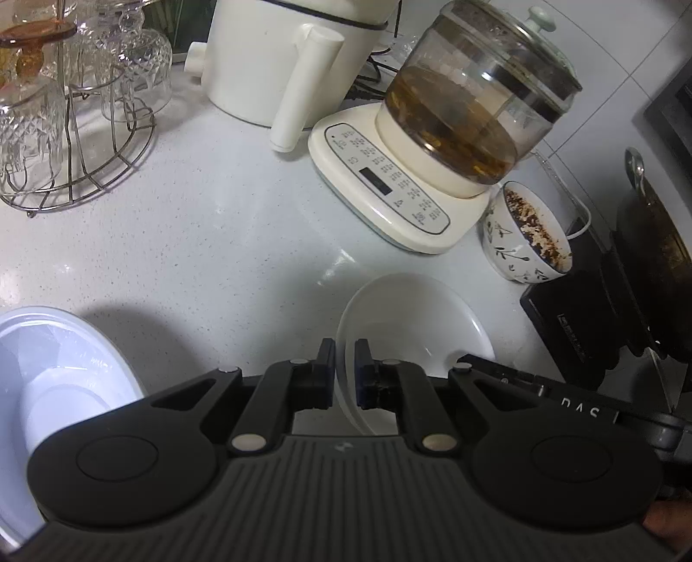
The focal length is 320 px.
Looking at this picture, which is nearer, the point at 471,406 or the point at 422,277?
the point at 471,406

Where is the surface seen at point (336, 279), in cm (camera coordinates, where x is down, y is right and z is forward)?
(0.5, -0.7, 24.3)

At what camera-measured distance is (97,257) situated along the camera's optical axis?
16.9cm

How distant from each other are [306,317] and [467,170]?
0.647ft

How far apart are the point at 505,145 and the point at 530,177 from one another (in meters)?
0.385

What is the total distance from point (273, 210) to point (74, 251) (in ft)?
0.521

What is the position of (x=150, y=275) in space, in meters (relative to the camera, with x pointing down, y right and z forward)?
(0.002, -0.126, 0.183)

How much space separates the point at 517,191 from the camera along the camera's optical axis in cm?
34.0

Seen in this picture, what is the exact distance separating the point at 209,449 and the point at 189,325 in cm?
14.3

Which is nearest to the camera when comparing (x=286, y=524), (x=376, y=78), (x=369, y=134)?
(x=286, y=524)

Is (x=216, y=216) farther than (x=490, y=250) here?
No

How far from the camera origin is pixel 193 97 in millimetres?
278

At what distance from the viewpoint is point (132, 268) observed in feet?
0.586

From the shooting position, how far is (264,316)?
20.5cm

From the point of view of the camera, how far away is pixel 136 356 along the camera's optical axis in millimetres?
156

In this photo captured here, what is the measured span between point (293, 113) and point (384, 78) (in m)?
0.342

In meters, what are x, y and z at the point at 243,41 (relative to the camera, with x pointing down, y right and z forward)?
(-0.196, -0.086, 0.215)

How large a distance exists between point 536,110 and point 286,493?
0.973 feet

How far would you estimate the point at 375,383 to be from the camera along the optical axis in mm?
105

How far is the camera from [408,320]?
0.693ft

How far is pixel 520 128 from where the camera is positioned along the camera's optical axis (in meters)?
0.233

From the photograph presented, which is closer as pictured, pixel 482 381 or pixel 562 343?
pixel 482 381

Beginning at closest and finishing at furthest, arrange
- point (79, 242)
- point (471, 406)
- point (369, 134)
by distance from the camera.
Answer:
point (471, 406)
point (79, 242)
point (369, 134)
